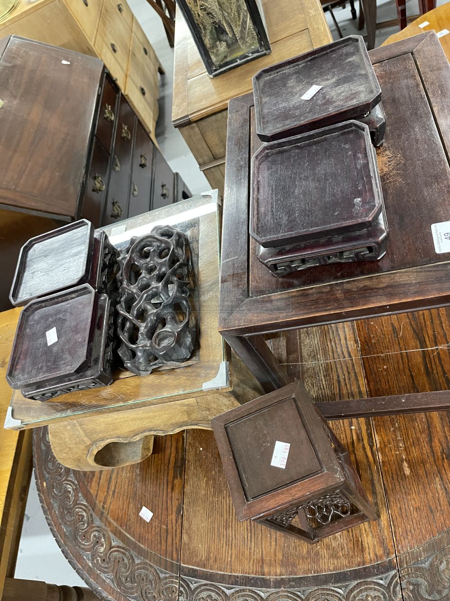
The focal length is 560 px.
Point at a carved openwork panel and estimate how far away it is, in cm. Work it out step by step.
Position in the image: (156, 301)
Edges: (150, 372), (159, 226)
Size in pixels = sqrt((159 - 150)^2 + (372 - 226)^2) = 146 px
Physical size ≈ 27.8 cm
Distance from the camera = focal length * physical size / size in pixels = 560 * 27.8 / 146 = 106.6 cm
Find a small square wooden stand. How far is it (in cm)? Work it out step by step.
Position in the image: (290, 467)
Edges: (236, 408), (345, 528)
Size in pixels = sqrt((345 - 236)^2 + (528 - 408)^2) = 162 px
Physical size ≈ 27.6 cm
Distance from the camera = focal length * physical size / size in pixels = 560 * 27.6 / 162 = 95.4 cm
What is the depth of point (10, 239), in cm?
145.8
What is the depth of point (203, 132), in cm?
149.1
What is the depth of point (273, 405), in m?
0.984
